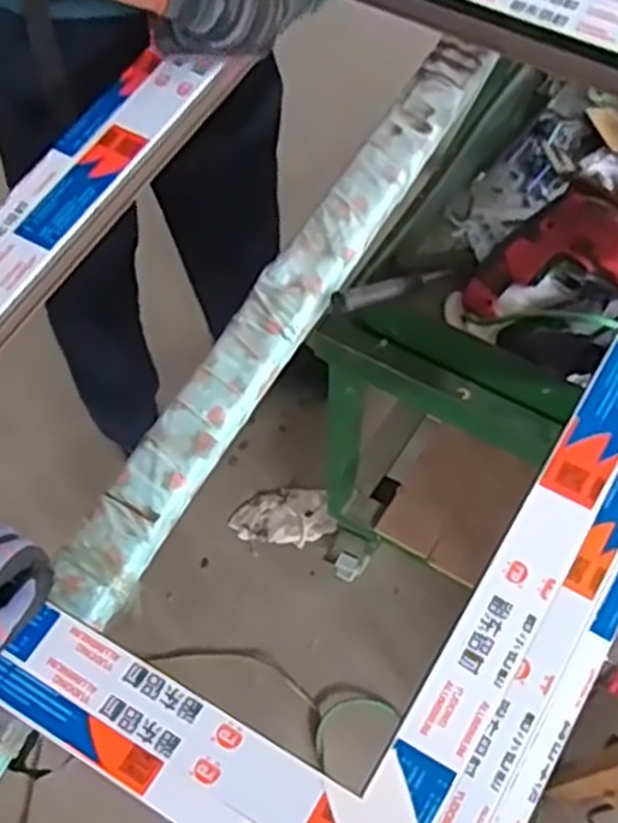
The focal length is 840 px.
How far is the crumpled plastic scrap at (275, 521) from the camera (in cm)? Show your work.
Edges: (230, 515), (336, 526)
True span ≈ 20.3 cm
Apparent span = √((336 − 230)² + (526 − 515)²) = 107 px
Depth = focal length × true span ÷ apparent span = 840 × 20.3 ÷ 107 = 159.4 cm
